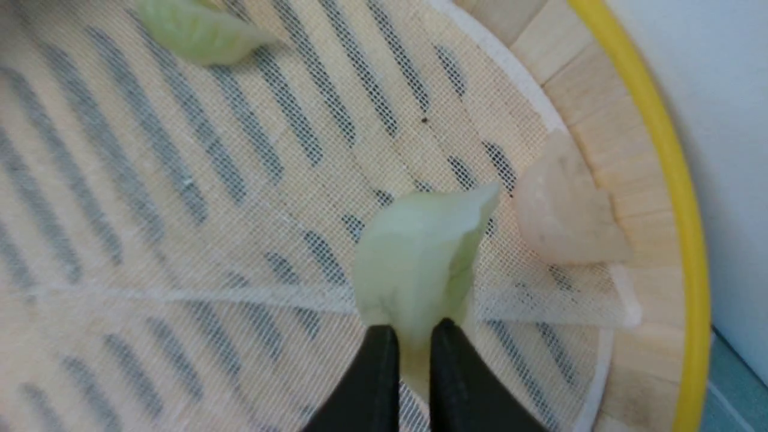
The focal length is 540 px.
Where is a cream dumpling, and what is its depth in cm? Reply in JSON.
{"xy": [564, 216], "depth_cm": 18.2}
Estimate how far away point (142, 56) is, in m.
0.166
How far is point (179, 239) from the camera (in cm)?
16.6
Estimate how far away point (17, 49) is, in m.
0.158
